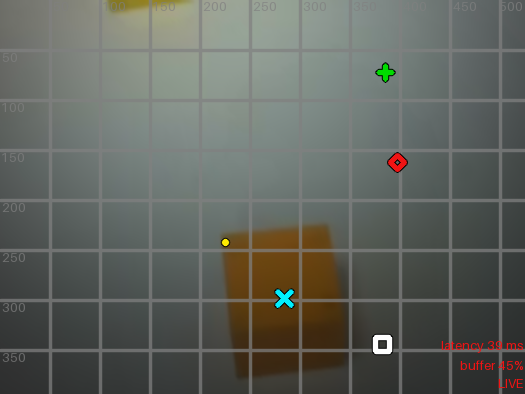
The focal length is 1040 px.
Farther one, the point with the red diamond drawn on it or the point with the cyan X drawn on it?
the point with the red diamond drawn on it
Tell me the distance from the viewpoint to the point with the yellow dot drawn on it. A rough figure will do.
37 cm
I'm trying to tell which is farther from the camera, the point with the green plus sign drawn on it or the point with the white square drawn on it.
the point with the green plus sign drawn on it
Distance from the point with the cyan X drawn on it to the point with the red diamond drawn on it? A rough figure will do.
11 cm
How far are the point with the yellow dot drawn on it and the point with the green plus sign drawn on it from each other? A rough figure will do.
14 cm
